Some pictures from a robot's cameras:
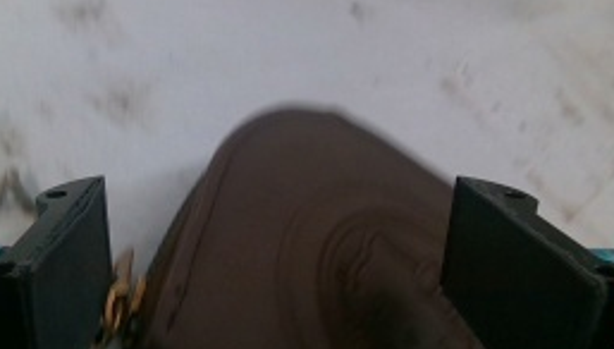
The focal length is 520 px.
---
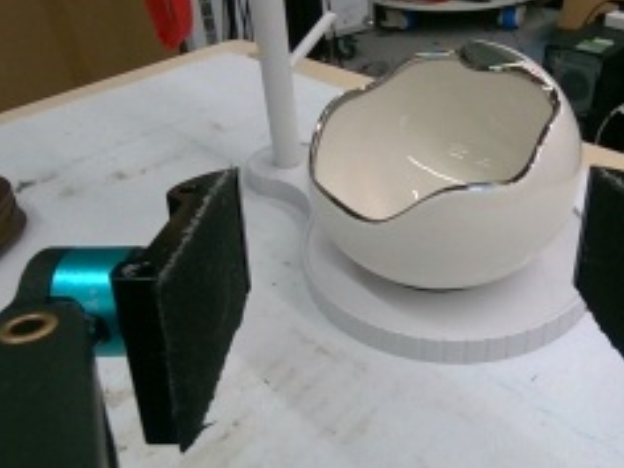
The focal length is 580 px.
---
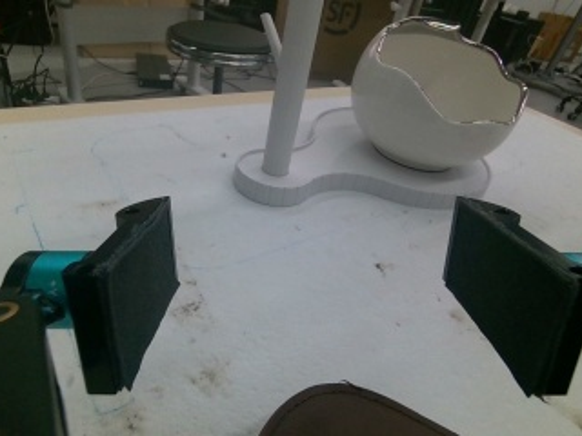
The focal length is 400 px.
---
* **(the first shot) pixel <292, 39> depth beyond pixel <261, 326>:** 11.6 cm
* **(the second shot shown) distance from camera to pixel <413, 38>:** 282.1 cm
